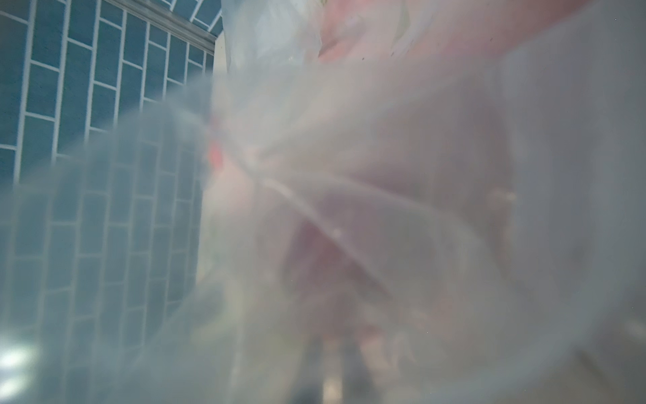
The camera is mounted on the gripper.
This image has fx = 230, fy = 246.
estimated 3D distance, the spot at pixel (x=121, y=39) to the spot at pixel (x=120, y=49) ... 0.021 m
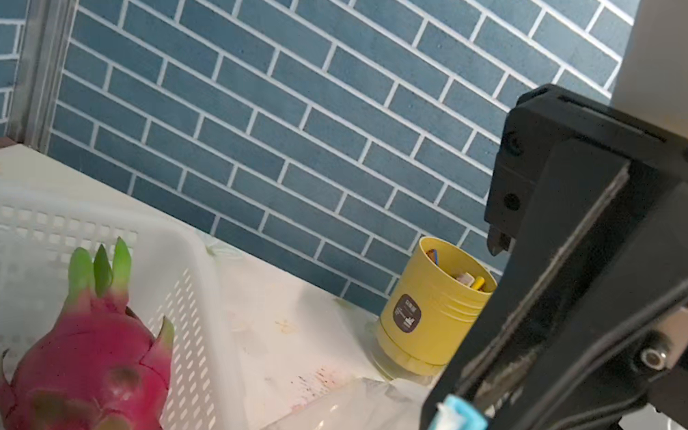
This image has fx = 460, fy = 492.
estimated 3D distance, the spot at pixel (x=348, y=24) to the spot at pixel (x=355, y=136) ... 0.133 m
